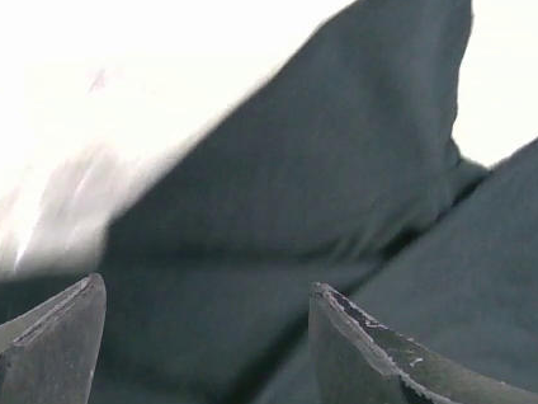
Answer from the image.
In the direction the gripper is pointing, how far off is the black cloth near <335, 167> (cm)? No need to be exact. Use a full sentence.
To be level with the black cloth near <335, 167>, the gripper must still advance 12 centimetres.
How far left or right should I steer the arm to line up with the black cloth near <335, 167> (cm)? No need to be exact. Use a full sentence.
The lateral shift required before the jaws line up with the black cloth near <335, 167> is 6 centimetres right.
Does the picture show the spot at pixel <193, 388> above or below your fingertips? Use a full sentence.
In the picture, the spot at pixel <193, 388> is below the fingertips.
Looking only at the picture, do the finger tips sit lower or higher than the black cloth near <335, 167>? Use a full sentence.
In the picture, the finger tips appear lower than the black cloth near <335, 167>.
